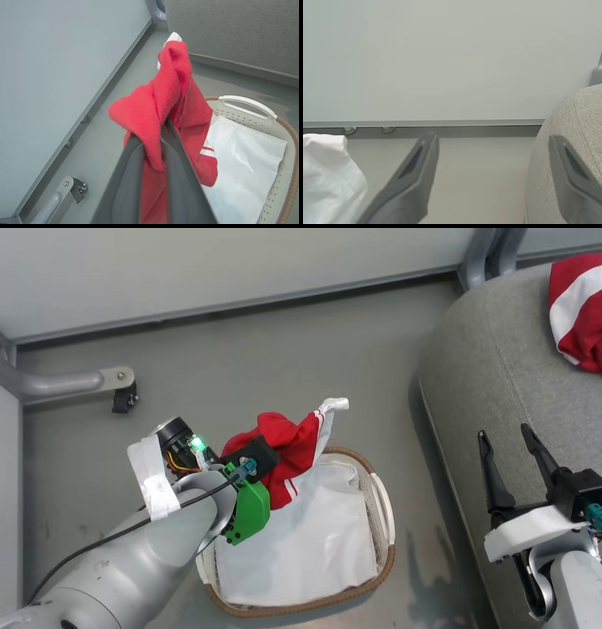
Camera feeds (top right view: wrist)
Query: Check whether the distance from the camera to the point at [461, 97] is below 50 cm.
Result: No.
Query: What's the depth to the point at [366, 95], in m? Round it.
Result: 0.72 m.
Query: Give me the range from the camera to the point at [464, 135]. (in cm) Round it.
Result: 81 cm.
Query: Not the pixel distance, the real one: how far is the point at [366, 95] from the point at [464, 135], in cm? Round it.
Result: 29 cm.
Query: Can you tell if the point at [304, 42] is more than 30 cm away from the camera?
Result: Yes.
